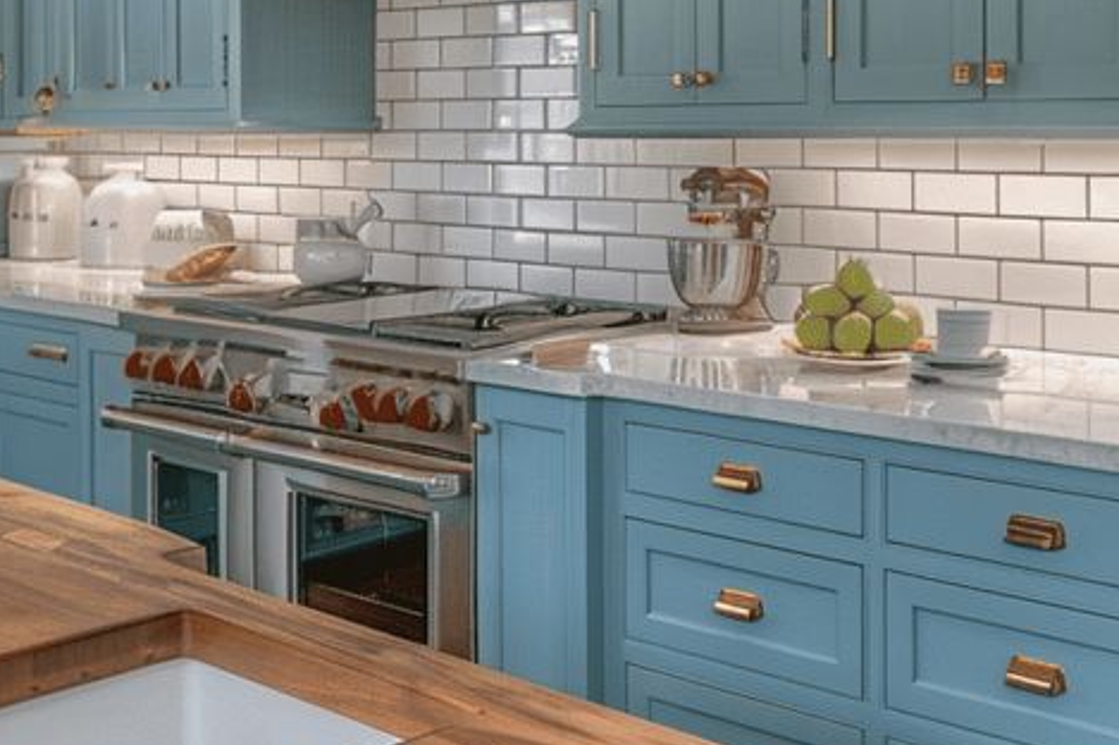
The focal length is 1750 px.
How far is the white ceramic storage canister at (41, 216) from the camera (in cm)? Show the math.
Opposite edges: (45, 157), (45, 264)
True size ≈ 32.6 cm
Size in the image = 264 - 157 = 107 px
Distance from the camera = focal length × true size / size in the image = 1750 × 32.6 / 107 = 533.2 cm
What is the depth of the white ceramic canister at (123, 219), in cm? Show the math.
Opposite edges: (123, 169), (123, 270)
True size ≈ 29.6 cm
Size in the image = 270 - 169 = 101 px
Distance from the camera = focal length × true size / size in the image = 1750 × 29.6 / 101 = 512.9 cm
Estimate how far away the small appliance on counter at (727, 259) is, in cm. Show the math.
Opposite edges: (721, 165), (721, 331)
True size ≈ 33.0 cm
Size in the image = 331 - 165 = 166 px
Distance from the camera = focal length × true size / size in the image = 1750 × 33.0 / 166 = 347.9 cm
